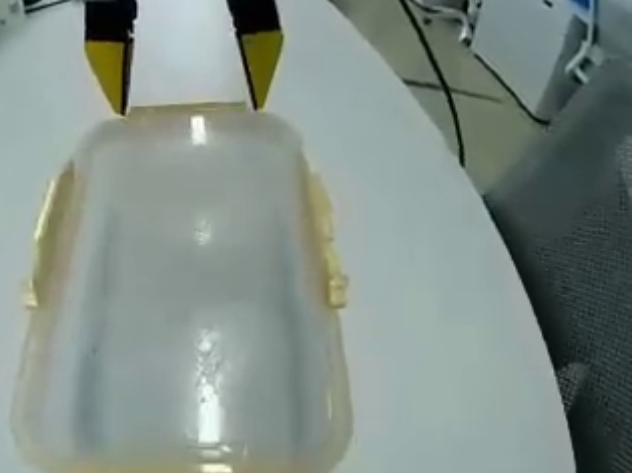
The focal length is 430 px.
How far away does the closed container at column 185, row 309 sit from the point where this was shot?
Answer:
Its depth is about 21.0 cm.
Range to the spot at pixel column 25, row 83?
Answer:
Roughly 34.7 cm.
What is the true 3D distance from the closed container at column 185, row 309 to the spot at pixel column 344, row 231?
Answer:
Roughly 11.0 cm.
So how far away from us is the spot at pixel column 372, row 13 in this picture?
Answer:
Estimated at 293.8 cm.
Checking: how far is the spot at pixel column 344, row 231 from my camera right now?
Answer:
It's 26.6 cm away.
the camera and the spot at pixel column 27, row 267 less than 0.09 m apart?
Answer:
no
